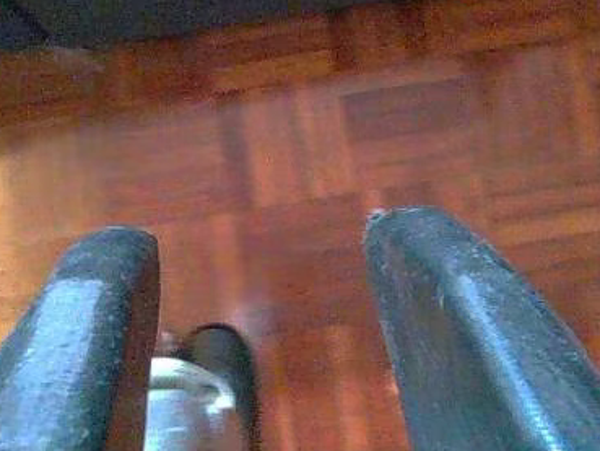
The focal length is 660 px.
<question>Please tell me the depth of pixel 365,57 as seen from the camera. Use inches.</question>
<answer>27.0</answer>
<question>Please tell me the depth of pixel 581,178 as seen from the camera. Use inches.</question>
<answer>26.8</answer>
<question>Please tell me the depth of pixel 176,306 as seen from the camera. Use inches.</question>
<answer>26.6</answer>
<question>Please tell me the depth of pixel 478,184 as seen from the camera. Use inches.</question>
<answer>27.0</answer>
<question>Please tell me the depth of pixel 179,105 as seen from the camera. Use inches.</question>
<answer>26.9</answer>
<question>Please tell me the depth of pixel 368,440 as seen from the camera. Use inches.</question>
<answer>26.4</answer>
